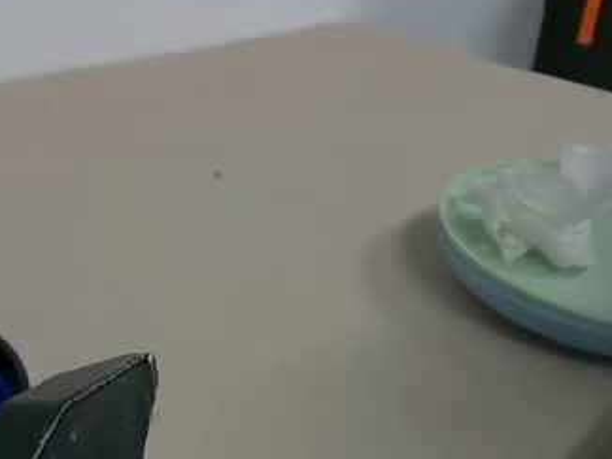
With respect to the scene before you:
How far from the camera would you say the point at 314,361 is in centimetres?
32.1

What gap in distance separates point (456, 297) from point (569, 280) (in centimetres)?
6.3

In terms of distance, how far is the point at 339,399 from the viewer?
0.298 meters

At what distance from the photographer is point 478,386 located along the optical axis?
1.028 ft

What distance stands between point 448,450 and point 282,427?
0.065 m

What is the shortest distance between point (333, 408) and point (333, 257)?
0.125 m

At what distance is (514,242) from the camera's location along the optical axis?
15.66 inches

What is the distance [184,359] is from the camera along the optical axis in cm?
31.4

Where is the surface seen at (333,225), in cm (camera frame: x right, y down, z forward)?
(1.6, -0.1, 43.9)

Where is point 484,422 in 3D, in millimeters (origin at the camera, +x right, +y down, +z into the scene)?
(73, 79, 293)

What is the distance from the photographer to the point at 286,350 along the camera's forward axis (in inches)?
12.86

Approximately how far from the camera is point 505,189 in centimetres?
41.1

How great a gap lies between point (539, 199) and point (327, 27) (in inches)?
20.46

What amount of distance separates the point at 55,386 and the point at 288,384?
22.7cm

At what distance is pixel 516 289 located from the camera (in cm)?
33.8

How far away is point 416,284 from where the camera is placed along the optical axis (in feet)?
1.268

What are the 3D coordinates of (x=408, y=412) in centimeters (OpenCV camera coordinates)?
(4.2, 7.5, 29.4)
